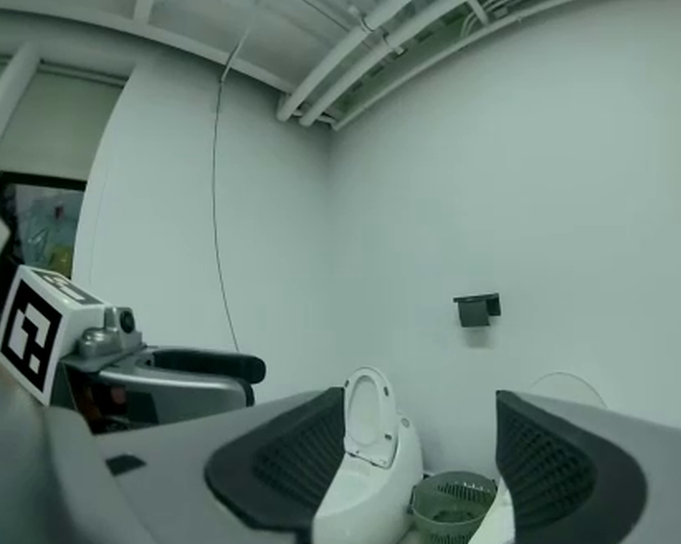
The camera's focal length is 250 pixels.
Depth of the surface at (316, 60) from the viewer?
about 1.64 meters
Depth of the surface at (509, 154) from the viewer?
about 0.88 meters
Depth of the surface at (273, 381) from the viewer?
about 1.49 meters
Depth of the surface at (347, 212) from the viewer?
about 1.79 meters
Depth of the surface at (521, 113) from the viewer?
about 0.83 meters
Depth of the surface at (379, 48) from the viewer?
about 1.17 meters
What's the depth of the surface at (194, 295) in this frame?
about 1.36 meters
